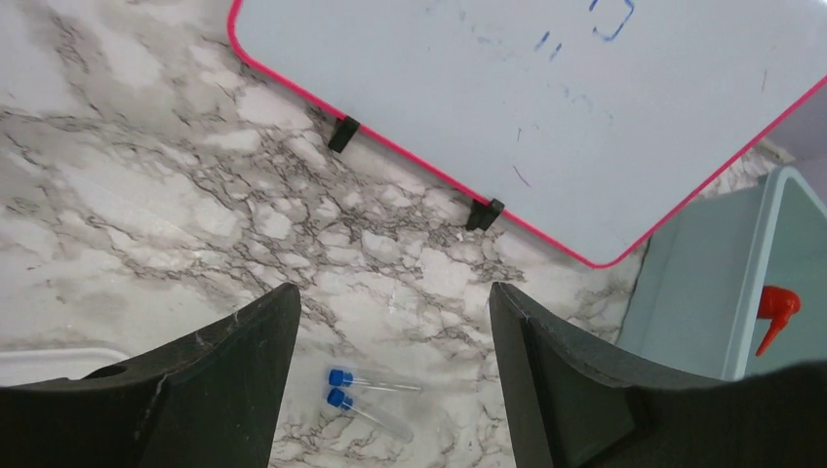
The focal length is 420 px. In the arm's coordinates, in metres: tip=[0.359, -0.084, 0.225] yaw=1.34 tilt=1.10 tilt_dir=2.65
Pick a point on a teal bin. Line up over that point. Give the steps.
Teal bin: pixel (742, 241)
Going straight down, the gripper lands at: (286, 301)
Gap right in the image ≈ 0.417 m
Gap up in the image ≈ 0.059 m
Image right, in the arm's axes = (cos(yaw), sin(yaw)) = (cos(1.34), sin(1.34)) = (0.229, 0.973)
Image up, in the arm's axes = (-sin(yaw), cos(yaw)) = (-0.973, 0.229)
Move = gap right * image right + gap up * image up = 0.417 * (0.229, 0.973) + 0.059 * (-0.973, 0.229) = (0.038, 0.419) m
Goal = tip + move = (0.359, -0.084) + (0.038, 0.419) = (0.397, 0.335) m
Length of the move = sqrt(0.038^2 + 0.419^2) = 0.421 m
Lined up already (within 0.02 m)? 0.421 >= 0.02, so no
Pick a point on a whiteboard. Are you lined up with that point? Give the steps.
Whiteboard: pixel (578, 107)
Going straight down, the gripper lands at: (286, 301)
Gap right in the image ≈ 0.205 m
Gap up in the image ≈ 0.157 m
Image right, in the arm's axes = (cos(yaw), sin(yaw)) = (cos(1.34), sin(1.34)) = (0.229, 0.973)
Image up, in the arm's axes = (-sin(yaw), cos(yaw)) = (-0.973, 0.229)
Move = gap right * image right + gap up * image up = 0.205 * (0.229, 0.973) + 0.157 * (-0.973, 0.229) = (-0.106, 0.235) m
Goal = tip + move = (0.359, -0.084) + (-0.106, 0.235) = (0.253, 0.151) m
Length of the move = sqrt((-0.106)^2 + 0.235^2) = 0.258 m
Lined up (within 0.02 m)? 0.258 >= 0.02, so no
